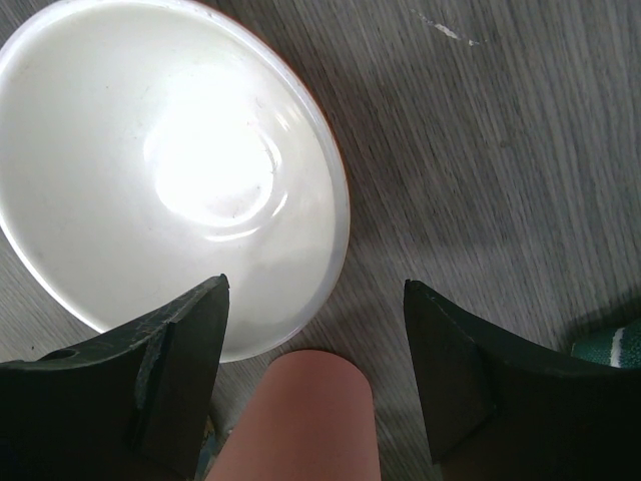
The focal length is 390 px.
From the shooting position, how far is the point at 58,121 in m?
0.126

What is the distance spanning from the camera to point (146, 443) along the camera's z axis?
8.1cm

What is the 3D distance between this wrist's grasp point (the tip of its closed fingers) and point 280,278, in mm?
15

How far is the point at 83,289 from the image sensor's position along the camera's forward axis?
14.2cm

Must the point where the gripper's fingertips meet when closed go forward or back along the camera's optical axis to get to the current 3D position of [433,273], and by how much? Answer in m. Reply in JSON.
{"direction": "forward", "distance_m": 0.027}

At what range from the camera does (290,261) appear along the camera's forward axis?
0.464 feet

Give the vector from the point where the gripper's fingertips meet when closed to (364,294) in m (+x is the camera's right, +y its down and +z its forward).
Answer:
(0.023, 0.008, 0.036)

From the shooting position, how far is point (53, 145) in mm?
129

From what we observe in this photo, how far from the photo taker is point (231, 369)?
219 millimetres

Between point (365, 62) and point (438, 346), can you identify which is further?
point (365, 62)

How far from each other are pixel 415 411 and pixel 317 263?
5.24 inches

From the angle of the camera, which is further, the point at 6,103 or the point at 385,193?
the point at 385,193

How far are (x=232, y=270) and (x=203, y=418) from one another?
0.196ft

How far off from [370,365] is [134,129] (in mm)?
154

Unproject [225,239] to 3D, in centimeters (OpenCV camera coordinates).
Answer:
(-4.1, 0.0, 16.8)

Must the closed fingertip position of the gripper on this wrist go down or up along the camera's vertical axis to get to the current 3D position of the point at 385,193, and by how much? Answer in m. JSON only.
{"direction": "up", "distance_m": 0.037}

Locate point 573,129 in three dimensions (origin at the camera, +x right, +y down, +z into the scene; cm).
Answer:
(9.3, -4.1, 14.4)

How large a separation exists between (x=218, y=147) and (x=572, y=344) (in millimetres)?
181

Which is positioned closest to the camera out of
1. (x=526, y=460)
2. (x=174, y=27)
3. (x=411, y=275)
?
(x=526, y=460)

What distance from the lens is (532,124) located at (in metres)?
0.145

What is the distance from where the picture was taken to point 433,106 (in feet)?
0.483

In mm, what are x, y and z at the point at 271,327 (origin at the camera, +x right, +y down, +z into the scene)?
(-17, 30, 135)

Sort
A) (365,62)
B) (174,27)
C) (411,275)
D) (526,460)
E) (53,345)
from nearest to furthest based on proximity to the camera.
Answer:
(526,460), (174,27), (365,62), (411,275), (53,345)

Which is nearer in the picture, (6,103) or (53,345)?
(6,103)

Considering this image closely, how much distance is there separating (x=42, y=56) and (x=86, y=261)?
69 millimetres

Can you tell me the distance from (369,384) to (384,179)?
109 mm

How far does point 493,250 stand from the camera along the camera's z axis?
16.7 cm
